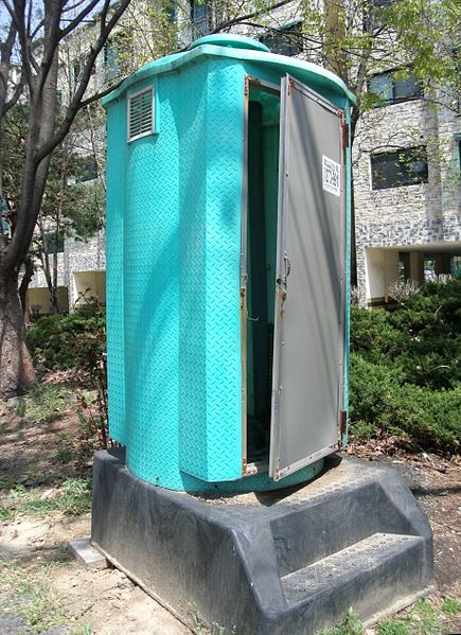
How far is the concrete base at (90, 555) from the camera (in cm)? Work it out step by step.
Edge pixels: (75, 539), (101, 569)
Real span ~ 24.9 cm
Apparent span = sqrt((101 - 75)**2 + (569 - 539)**2) = 40 px
Focal length ~ 580 px
Depth = focal length * real span / apparent span = 580 * 24.9 / 40 = 361.1 cm
